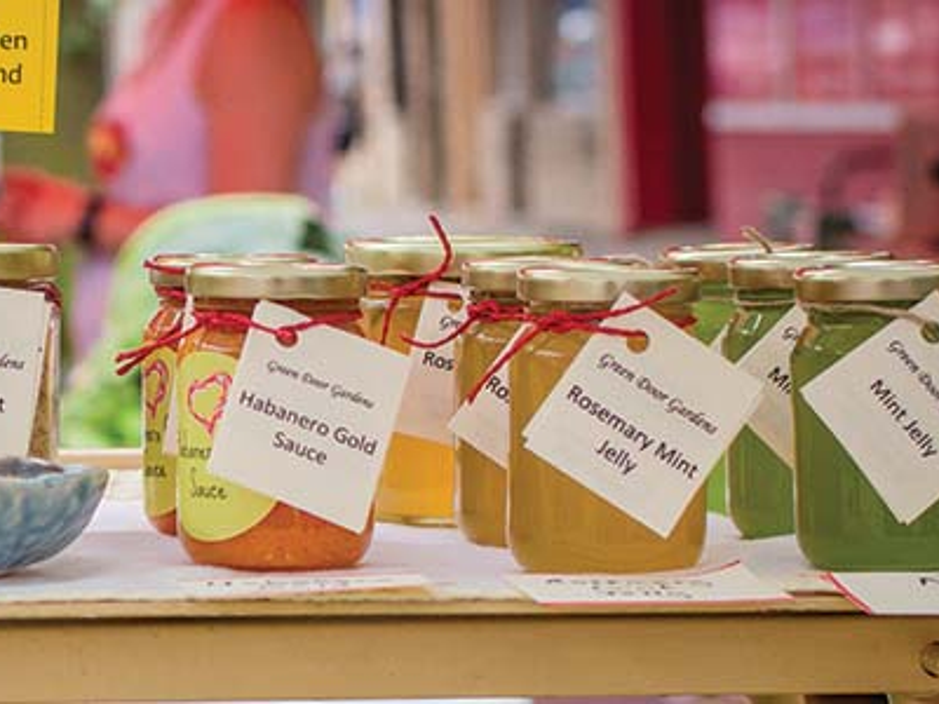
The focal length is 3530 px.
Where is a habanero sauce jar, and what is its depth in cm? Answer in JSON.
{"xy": [203, 402], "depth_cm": 116.5}
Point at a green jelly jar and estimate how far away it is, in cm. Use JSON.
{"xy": [836, 472], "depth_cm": 115.0}
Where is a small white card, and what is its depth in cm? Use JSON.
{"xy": [649, 587], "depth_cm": 111.6}
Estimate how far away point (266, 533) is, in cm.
115.3
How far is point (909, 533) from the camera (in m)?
1.146
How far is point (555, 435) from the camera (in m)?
1.134
